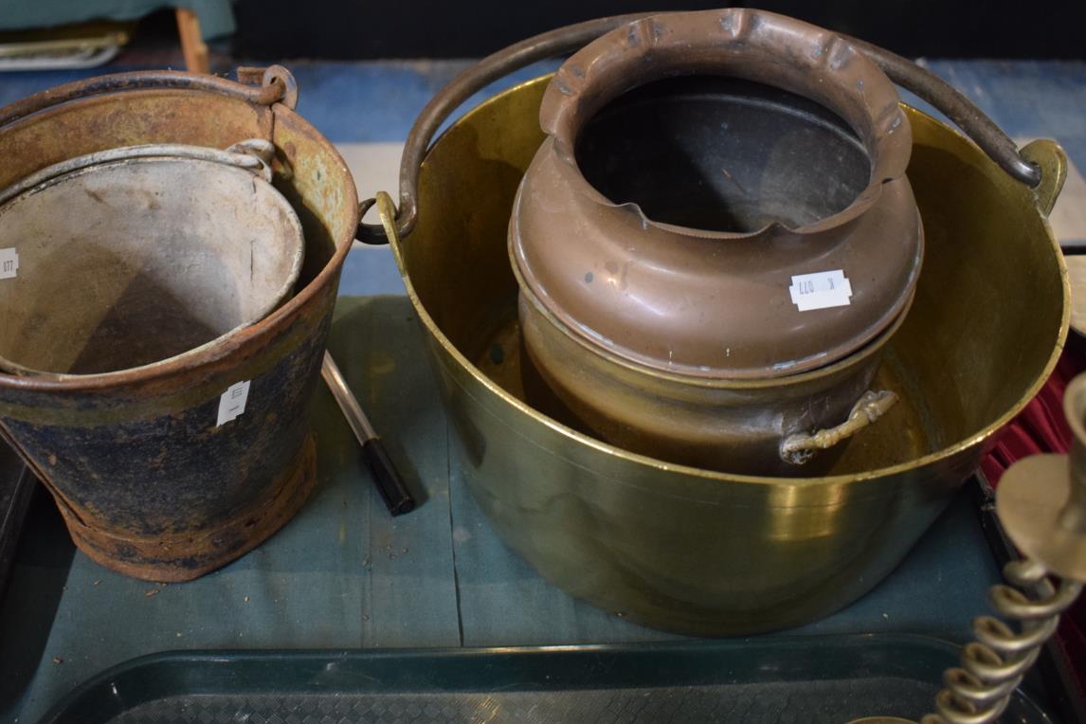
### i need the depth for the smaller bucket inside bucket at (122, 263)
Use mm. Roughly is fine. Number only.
948

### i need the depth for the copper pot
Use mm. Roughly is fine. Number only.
757

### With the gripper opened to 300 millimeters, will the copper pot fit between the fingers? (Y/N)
Y.

